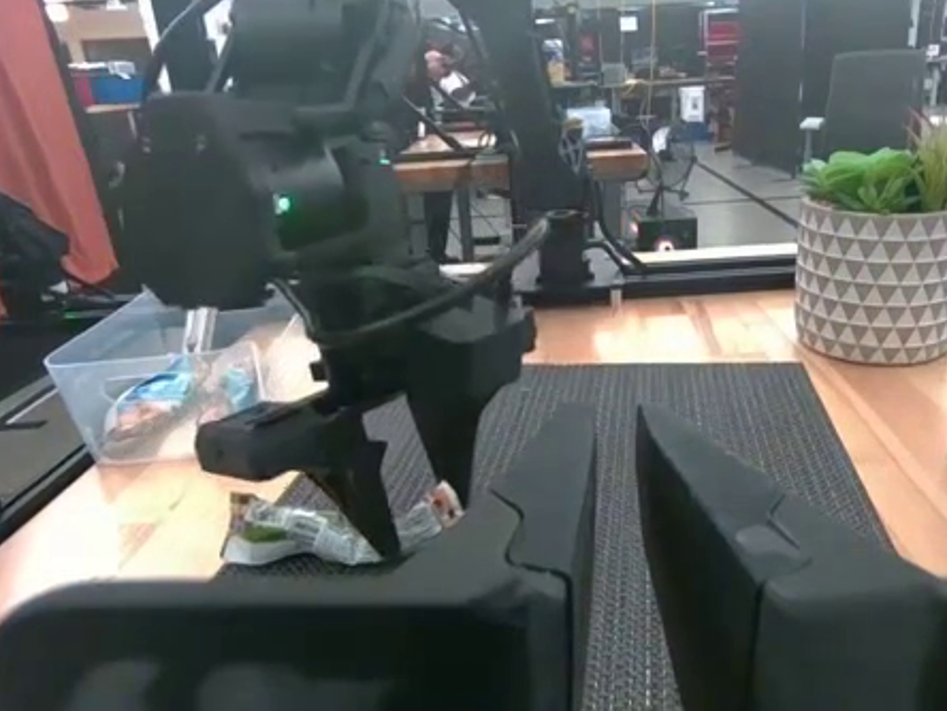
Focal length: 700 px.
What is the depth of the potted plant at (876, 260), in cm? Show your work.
Actual size ≈ 16.9 cm
Edges: (854, 359), (901, 153)
Apparent size = √((901 − 854)² + (359 − 153)²) = 211 px
Distance from the camera = focal length × actual size ÷ apparent size = 700 × 16.9 ÷ 211 = 56.1 cm
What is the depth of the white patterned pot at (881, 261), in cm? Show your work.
Actual size ≈ 12.0 cm
Edges: (878, 364), (884, 217)
Apparent size = √((884 − 878)² + (364 − 217)²) = 147 px
Distance from the camera = focal length × actual size ÷ apparent size = 700 × 12.0 ÷ 147 = 57.1 cm
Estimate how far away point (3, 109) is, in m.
2.527
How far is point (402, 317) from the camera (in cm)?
30.5
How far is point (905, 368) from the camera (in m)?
0.558
